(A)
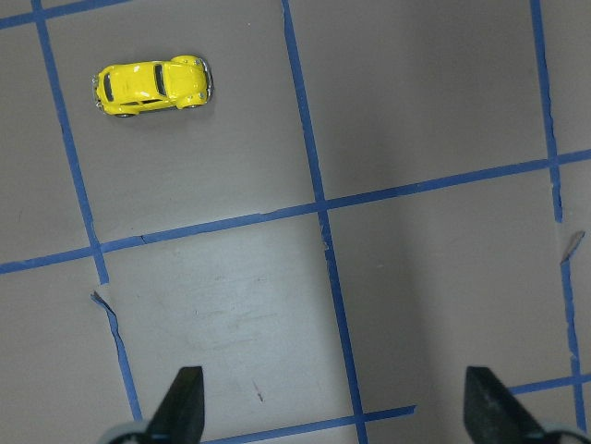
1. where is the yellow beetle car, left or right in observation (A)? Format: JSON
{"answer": "left"}
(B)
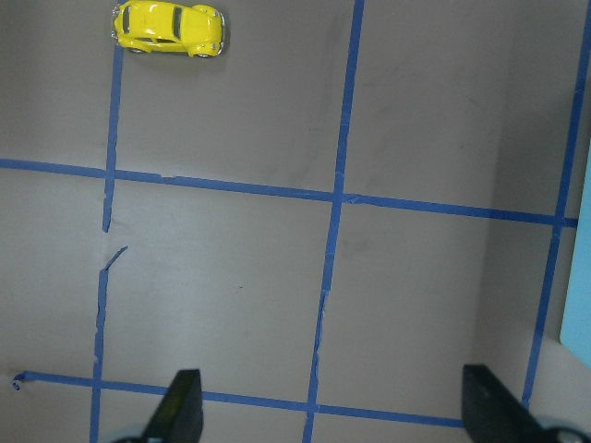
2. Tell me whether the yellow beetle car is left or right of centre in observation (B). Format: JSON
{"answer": "left"}
